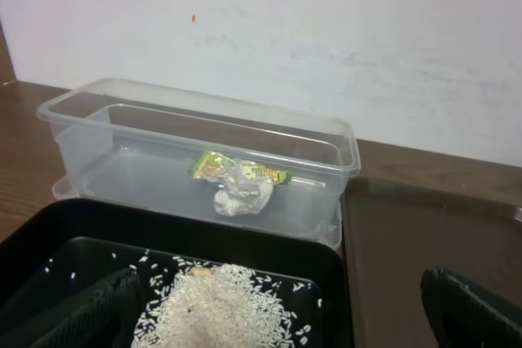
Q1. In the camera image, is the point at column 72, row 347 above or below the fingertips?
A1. Below

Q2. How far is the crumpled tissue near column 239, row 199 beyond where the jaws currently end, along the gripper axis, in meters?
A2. Approximately 0.217 meters

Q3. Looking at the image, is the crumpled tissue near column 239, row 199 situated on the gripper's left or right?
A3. Left

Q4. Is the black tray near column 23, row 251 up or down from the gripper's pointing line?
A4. Down

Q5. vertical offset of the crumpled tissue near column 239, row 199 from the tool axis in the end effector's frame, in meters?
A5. Down 0.101 meters

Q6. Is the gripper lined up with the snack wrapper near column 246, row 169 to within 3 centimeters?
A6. No

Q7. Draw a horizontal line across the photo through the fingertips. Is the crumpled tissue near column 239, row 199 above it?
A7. Yes

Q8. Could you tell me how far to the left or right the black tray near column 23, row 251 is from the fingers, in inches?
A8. Left 8.3 inches

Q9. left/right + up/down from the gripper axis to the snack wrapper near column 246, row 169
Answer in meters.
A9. Left 0.031 meters, down 0.059 meters

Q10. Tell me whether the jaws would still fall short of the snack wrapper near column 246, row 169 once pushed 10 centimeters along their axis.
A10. Yes

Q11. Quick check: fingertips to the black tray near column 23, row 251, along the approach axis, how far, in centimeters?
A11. Approximately 13.3 centimeters

